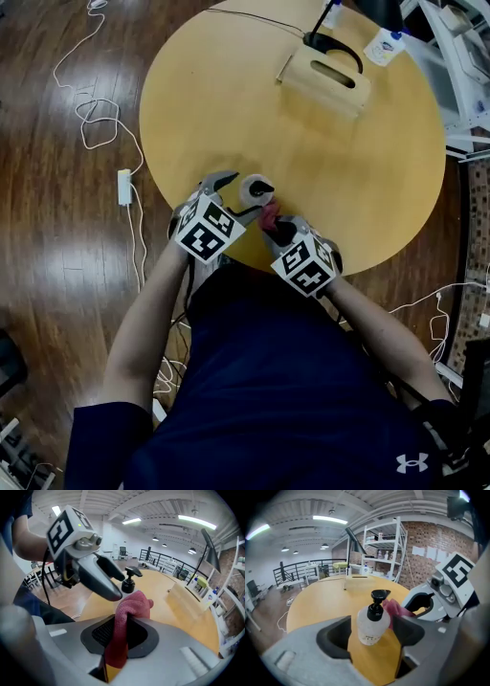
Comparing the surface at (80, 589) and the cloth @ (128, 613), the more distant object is the surface at (80, 589).
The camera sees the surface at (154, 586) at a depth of thirty-seven centimetres.
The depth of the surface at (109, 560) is fourteen centimetres.
